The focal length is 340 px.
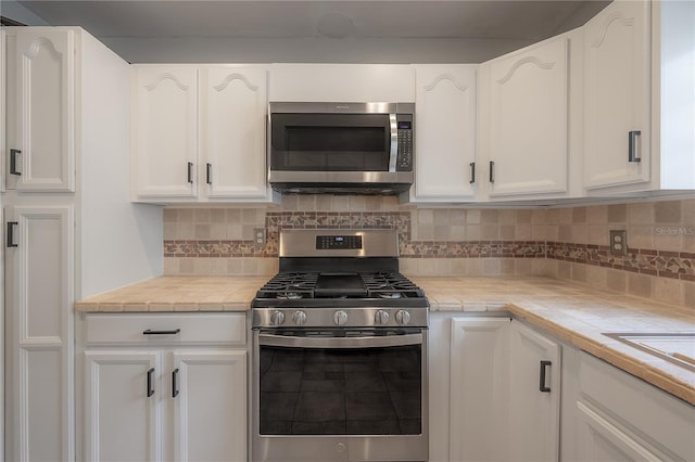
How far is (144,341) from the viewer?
1448 mm

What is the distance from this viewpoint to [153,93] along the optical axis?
1.77 meters

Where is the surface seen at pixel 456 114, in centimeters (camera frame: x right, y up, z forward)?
(57, 61, 179)

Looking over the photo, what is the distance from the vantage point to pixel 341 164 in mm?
1714

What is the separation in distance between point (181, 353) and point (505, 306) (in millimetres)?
1384

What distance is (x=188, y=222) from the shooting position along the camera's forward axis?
2129mm

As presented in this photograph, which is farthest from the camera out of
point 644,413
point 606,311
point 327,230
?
point 327,230

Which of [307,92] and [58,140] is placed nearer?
[58,140]

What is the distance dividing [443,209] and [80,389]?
6.61 feet

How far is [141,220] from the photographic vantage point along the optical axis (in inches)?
75.2

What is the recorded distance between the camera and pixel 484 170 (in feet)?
5.87

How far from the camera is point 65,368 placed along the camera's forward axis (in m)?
1.43

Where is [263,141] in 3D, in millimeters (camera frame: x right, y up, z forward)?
(-434, 462, 1774)

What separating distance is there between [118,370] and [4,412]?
1.60ft

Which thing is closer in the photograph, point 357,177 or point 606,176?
point 606,176

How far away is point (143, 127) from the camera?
1.77 meters

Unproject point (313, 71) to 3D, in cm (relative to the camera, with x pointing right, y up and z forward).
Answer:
(-17, 82, 176)

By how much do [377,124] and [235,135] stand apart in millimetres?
731

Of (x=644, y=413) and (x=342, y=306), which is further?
(x=342, y=306)

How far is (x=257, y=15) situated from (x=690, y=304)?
7.89 feet

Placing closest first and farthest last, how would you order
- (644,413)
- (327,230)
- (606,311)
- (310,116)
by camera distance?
(644,413)
(606,311)
(310,116)
(327,230)

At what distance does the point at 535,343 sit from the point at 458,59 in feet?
5.62

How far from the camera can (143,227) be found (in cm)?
193
